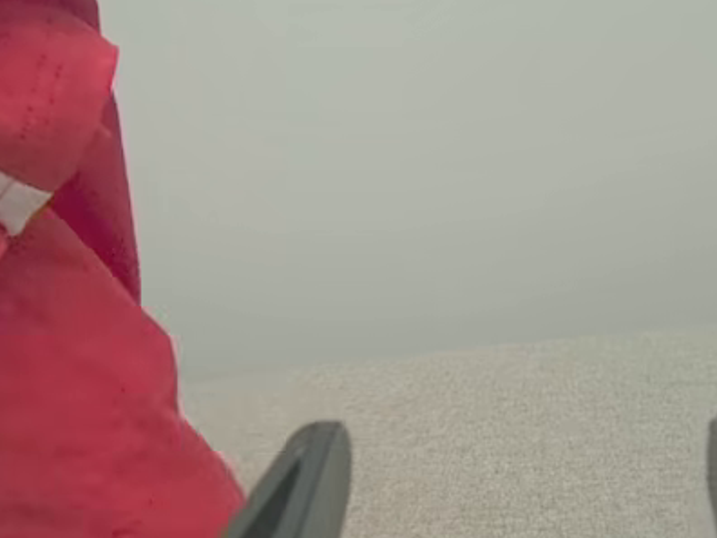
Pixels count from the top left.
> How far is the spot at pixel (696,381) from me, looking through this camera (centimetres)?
roughly 40.1cm
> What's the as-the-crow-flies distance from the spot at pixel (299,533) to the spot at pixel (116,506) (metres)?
roughly 0.211m
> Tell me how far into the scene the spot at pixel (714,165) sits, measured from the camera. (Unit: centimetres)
roughly 71.1cm
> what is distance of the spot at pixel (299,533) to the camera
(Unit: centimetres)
roughly 8.7cm
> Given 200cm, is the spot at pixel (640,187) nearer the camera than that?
yes
